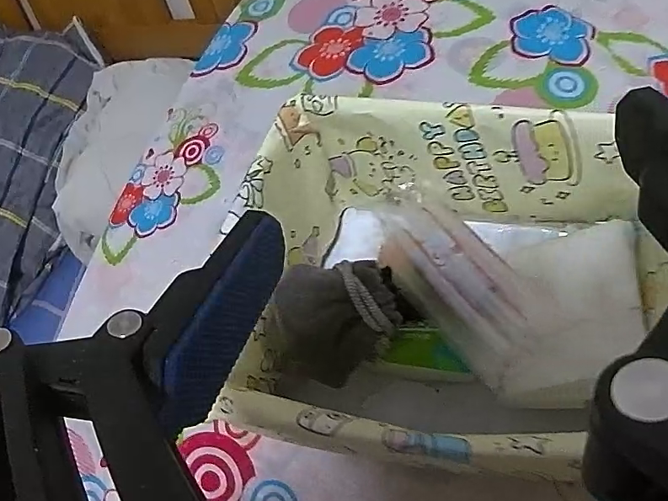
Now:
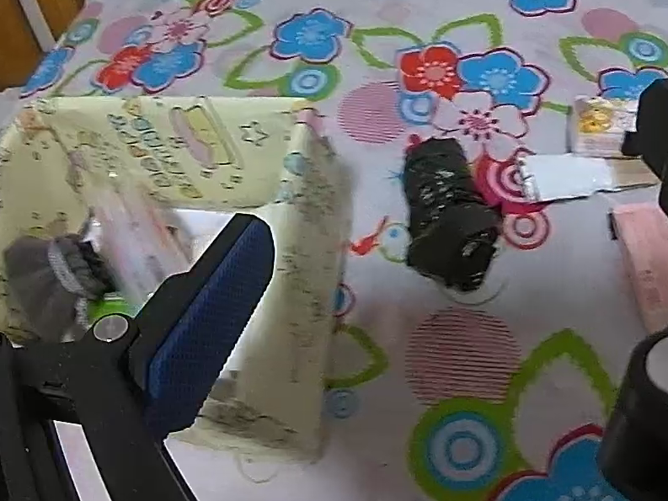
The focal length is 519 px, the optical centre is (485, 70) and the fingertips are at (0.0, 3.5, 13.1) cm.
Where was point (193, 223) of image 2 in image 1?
[485, 239]
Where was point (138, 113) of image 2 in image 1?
[467, 123]
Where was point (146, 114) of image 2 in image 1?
[477, 126]
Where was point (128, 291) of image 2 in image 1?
[456, 327]
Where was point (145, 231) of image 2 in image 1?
[476, 257]
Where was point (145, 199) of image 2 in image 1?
[452, 216]
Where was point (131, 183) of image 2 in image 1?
[430, 198]
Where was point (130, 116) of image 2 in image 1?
[454, 126]
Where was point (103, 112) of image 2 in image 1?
[411, 119]
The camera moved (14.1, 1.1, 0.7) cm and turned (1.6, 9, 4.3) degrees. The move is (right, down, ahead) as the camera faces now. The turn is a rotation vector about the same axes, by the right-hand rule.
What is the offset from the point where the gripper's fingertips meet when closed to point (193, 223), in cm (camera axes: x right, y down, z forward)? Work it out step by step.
In image 1: (485, 239)
Lens distortion: too large to triangulate
Depth by eye ≈ 27.0 cm
Right of the camera ≈ -17.8 cm
Down from the camera ≈ 9.3 cm
Offset = (right, down, depth) - fingertips = (-17.8, 9.3, 27.0) - (0.0, 3.5, 13.1) = (-17.8, 5.8, 13.9) cm
If I closed now, would that point be between the fingertips? no
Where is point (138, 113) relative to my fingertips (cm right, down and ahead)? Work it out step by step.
In image 1: (467, 123)
Lens distortion: too large to triangulate
Depth by eye ≈ 23.2 cm
Right of the camera ≈ -18.5 cm
Down from the camera ≈ 2.3 cm
Offset = (right, down, depth) - fingertips = (-18.5, 2.3, 23.2) - (0.0, 3.5, 13.1) = (-18.5, -1.2, 10.1) cm
If I closed now, would that point be between the fingertips? no
